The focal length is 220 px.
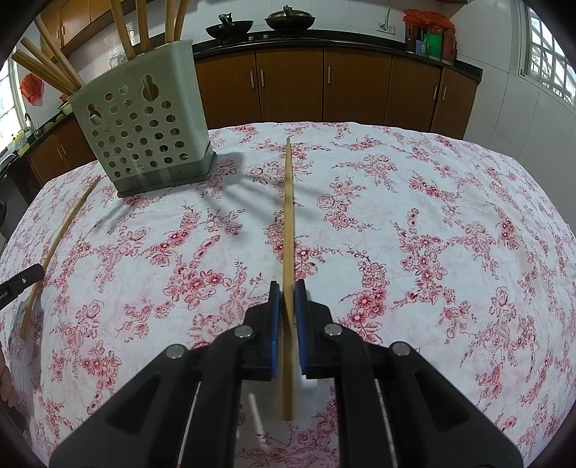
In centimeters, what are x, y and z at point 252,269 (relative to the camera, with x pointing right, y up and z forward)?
(-2.3, -2.3, 14.5)

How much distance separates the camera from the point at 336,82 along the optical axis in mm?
1061

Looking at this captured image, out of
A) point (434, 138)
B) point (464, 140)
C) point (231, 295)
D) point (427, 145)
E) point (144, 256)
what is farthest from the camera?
point (464, 140)

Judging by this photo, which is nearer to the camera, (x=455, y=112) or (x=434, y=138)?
(x=434, y=138)

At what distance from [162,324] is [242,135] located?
0.252 metres

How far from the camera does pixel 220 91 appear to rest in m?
1.086

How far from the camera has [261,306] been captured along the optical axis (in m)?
0.096

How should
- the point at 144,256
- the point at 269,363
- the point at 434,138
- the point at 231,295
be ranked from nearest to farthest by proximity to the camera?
the point at 269,363, the point at 231,295, the point at 144,256, the point at 434,138

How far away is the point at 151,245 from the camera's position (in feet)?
0.531

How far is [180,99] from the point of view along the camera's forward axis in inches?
5.74

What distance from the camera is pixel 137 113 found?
0.472ft

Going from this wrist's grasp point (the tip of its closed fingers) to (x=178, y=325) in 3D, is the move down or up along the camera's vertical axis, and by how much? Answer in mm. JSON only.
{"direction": "down", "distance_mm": 21}

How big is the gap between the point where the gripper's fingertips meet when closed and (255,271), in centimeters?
2.9

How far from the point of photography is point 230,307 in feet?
0.419

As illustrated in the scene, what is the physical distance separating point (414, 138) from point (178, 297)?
36.4 cm

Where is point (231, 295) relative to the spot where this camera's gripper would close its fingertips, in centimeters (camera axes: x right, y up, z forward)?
(-3.6, -0.2, 0.4)

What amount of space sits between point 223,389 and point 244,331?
28 mm

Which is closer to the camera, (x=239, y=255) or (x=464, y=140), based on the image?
(x=239, y=255)

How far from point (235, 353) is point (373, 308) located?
0.299 ft

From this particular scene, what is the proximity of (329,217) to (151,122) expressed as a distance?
183 millimetres

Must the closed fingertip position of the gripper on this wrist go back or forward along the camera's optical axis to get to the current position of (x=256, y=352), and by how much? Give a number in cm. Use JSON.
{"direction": "back", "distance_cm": 6.1}

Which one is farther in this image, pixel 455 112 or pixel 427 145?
pixel 455 112

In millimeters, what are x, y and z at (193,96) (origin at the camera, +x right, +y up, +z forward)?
(-87, 130, 165)

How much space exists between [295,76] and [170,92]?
120.9 centimetres

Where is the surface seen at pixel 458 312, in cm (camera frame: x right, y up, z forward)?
(11.9, -5.3, 11.1)

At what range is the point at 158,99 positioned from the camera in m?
0.139

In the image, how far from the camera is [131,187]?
208mm
